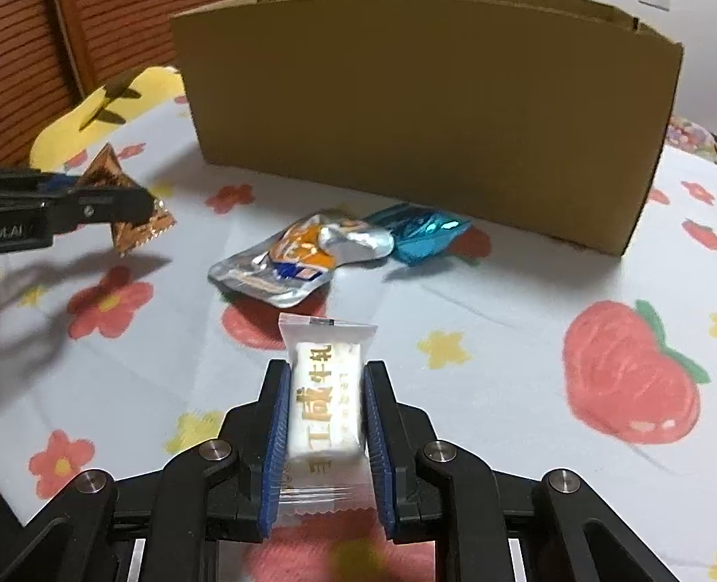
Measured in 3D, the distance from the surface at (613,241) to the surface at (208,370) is 8.4 inches.
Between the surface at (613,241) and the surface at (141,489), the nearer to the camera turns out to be the surface at (141,489).
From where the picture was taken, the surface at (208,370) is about 6.4 inches away.
